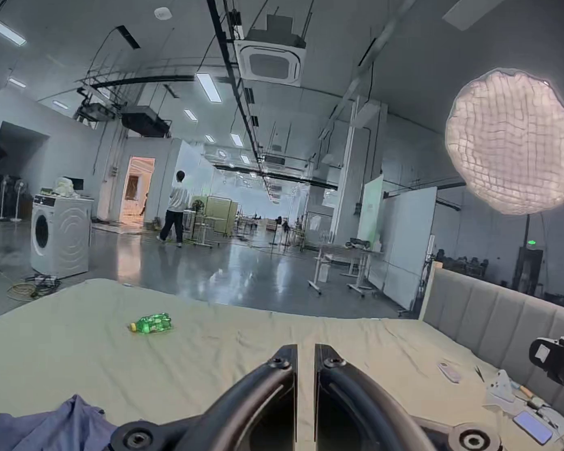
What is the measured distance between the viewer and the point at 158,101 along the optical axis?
617.0cm

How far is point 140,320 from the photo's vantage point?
69.9 cm

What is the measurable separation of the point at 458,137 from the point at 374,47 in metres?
3.537

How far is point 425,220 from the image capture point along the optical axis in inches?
108.76

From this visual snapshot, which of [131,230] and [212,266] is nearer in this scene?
[212,266]

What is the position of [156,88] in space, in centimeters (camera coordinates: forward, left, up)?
(594.7, 407.2, 443.9)

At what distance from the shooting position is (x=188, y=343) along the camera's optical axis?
0.685 meters

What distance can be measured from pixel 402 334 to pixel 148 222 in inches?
291.71

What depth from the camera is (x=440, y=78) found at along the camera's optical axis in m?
3.984

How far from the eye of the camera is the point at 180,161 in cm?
679.9

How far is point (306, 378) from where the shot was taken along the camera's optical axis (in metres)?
0.598

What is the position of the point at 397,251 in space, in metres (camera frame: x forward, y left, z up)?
(3.416, -1.865, -0.397)

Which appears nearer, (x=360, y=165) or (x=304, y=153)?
(x=360, y=165)

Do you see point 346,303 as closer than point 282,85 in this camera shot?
Yes

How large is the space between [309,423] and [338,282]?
3926 mm

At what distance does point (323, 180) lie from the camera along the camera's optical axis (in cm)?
772.4

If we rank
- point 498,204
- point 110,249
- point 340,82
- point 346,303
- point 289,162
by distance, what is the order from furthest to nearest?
point 289,162
point 340,82
point 110,249
point 346,303
point 498,204

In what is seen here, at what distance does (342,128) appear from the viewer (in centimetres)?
702.7

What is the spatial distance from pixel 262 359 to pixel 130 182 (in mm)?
8120

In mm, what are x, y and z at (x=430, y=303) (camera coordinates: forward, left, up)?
(1145, -894, -464)

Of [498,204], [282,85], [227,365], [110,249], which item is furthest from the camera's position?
[282,85]

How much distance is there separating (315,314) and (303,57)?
343.1 centimetres

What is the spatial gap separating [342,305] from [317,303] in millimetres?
345
